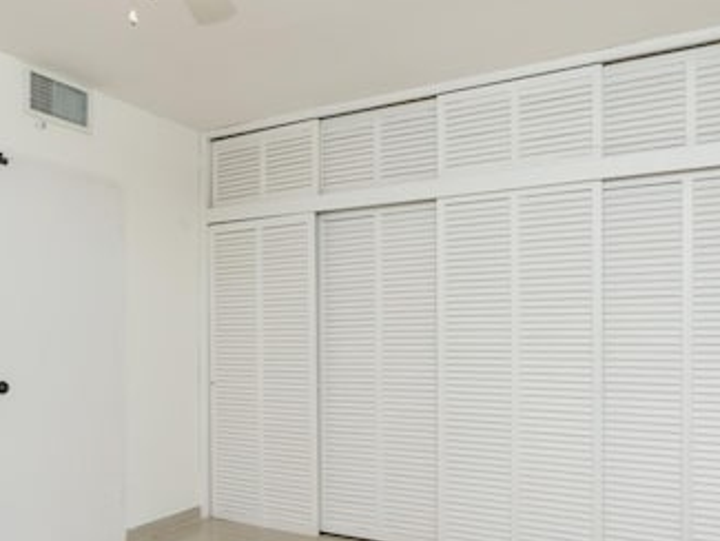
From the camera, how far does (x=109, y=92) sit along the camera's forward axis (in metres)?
3.77

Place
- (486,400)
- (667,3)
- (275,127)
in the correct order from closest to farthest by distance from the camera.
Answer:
(667,3) → (486,400) → (275,127)

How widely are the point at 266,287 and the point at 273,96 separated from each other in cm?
115

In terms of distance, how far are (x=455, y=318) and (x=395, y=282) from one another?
46 cm

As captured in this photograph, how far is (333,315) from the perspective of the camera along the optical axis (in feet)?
13.3

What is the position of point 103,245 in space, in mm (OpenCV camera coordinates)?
(-1459, -134, 3677)

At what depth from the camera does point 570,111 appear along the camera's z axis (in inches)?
134

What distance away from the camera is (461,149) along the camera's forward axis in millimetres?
3643

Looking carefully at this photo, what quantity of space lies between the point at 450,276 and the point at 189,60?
1744 mm

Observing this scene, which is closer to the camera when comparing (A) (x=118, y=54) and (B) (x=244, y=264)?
(A) (x=118, y=54)

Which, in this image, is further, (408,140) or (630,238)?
(408,140)

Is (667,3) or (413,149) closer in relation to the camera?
(667,3)

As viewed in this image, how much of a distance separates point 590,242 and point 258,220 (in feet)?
6.72

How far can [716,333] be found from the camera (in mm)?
3048

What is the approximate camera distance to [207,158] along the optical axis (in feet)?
14.7

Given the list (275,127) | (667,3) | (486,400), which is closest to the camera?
(667,3)

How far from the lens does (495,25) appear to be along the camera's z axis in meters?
3.07

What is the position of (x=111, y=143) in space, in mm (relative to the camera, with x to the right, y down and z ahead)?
(-1438, -720, 3816)

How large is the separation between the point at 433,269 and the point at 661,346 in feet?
4.08

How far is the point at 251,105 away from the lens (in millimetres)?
4032

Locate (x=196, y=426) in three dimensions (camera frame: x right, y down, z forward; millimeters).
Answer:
(-1114, 1063, 4289)

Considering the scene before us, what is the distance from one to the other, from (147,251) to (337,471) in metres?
1.79

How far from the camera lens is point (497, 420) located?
3.43 meters
